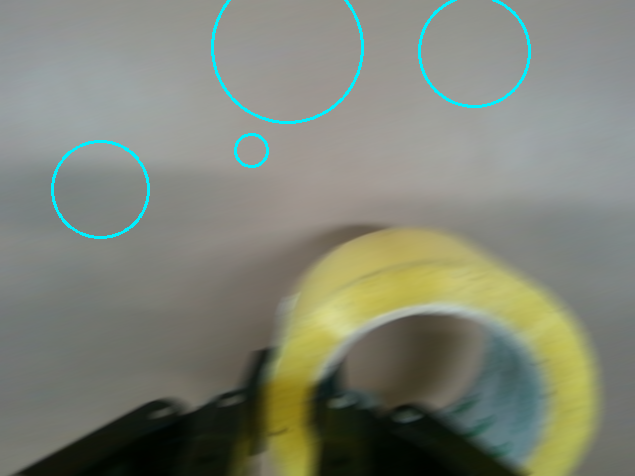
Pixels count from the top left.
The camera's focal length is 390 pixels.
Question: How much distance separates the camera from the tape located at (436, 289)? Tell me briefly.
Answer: I'd estimate 116 mm.

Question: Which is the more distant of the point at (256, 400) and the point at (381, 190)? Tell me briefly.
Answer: The point at (381, 190) is further.

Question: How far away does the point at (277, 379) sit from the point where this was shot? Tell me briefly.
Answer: 126 mm or so.

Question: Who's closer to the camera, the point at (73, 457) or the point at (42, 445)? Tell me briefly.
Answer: I'd say the point at (73, 457).

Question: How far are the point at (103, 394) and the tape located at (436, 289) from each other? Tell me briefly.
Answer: Straight line: 191 mm.

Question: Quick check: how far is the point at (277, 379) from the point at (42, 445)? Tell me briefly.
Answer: The distance is about 180 mm.

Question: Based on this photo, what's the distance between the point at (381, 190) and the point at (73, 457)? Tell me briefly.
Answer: 152 mm

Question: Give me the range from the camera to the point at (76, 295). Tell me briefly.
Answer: I'd estimate 197 mm.

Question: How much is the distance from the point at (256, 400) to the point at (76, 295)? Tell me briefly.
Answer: That's roughly 130 mm.

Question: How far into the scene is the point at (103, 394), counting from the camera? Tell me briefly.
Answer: Approximately 208 mm.

